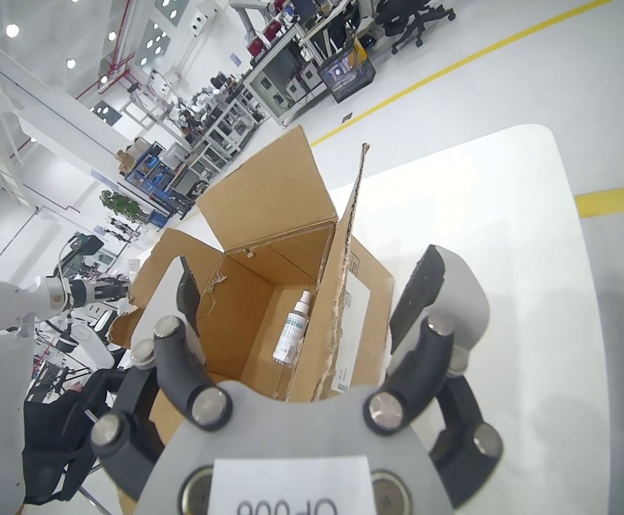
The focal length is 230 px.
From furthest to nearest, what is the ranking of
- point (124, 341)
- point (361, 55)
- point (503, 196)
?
point (361, 55) → point (124, 341) → point (503, 196)

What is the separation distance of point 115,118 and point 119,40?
1794 millimetres

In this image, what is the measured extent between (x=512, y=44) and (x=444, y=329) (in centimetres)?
225.0

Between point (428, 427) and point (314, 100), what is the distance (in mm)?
3942

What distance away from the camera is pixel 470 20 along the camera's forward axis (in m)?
1.768

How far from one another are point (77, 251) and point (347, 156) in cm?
188.1

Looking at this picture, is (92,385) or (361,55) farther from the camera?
(361,55)

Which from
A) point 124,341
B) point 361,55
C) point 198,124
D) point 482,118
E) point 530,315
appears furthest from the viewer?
point 198,124

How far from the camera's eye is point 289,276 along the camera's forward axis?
1.631 feet

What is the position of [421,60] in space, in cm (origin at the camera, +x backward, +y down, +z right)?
(-195.4, -168.5, 105.2)

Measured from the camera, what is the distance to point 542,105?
3.246 ft

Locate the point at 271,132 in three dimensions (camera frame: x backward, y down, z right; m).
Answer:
(-4.137, -2.084, -0.588)

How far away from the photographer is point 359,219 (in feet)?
1.663

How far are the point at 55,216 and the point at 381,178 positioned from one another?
324.32 inches

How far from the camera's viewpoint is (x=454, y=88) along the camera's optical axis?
147.9 centimetres

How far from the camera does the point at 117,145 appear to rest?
507.4 centimetres

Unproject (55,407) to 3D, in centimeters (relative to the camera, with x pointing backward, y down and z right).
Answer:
(-112.3, 84.4, -132.4)

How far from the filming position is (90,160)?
4724 millimetres

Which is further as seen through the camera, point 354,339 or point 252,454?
point 354,339

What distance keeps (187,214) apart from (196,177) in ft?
2.910

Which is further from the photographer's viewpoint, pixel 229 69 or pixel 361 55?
pixel 229 69

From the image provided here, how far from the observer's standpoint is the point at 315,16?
252.6 centimetres

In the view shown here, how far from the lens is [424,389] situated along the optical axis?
6.3cm
